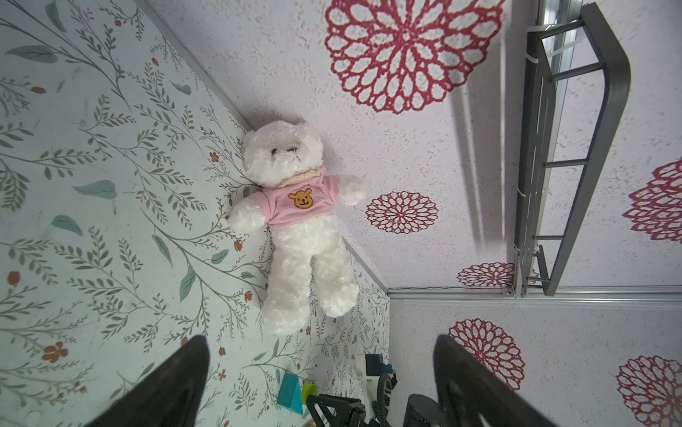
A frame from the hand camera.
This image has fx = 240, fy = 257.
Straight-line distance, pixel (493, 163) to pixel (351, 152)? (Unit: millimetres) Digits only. 254
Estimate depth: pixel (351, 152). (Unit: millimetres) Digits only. 458
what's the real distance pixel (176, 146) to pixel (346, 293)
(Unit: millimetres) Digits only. 306
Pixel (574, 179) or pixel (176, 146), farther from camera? pixel (574, 179)
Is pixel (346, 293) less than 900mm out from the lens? yes
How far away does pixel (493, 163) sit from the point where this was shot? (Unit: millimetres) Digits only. 423
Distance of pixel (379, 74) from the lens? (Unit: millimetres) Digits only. 340
